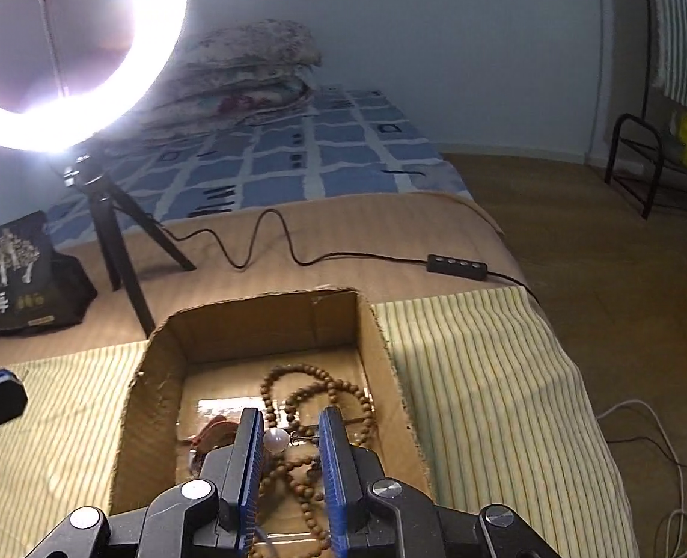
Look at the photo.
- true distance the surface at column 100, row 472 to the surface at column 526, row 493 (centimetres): 33
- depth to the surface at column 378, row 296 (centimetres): 37
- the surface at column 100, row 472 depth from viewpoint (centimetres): 22
